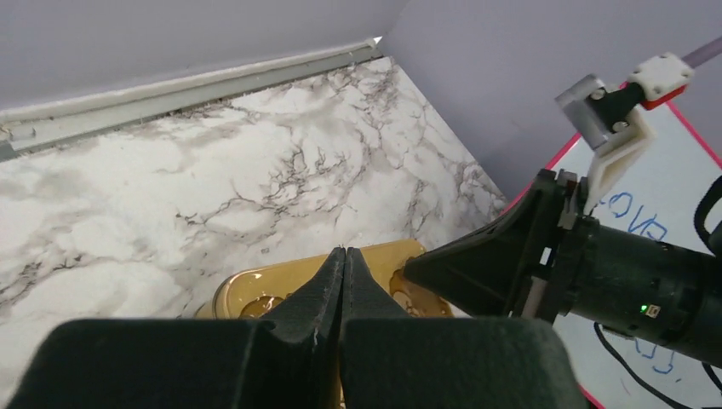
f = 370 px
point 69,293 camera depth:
21.1 cm
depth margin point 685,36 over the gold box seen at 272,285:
24.0 cm
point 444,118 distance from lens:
64.3 cm
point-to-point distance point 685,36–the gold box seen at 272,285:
58.5 cm
